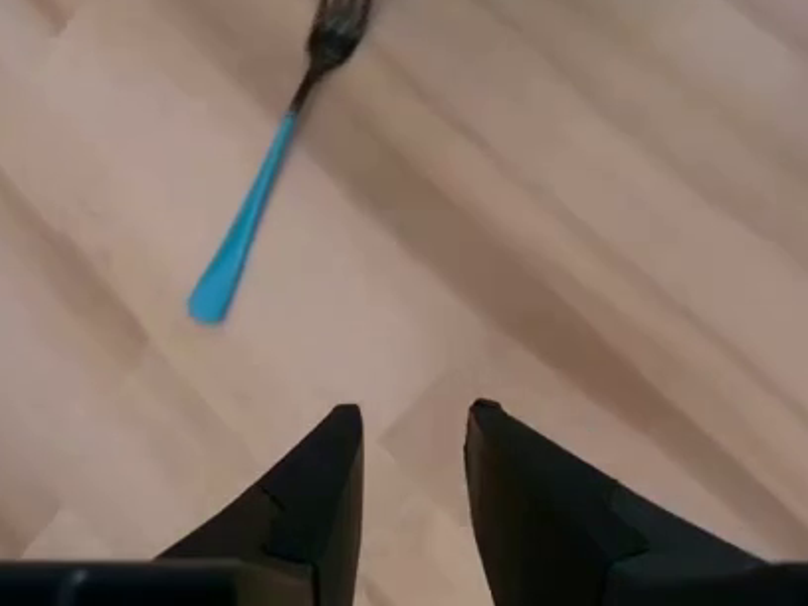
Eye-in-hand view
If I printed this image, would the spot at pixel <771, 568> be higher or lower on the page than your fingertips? Lower.
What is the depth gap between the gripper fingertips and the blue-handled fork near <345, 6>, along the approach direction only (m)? 0.194 meters.
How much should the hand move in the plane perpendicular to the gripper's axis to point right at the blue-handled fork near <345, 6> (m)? Left: 0.017 meters / up: 0.082 meters.
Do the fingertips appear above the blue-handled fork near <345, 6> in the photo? No.
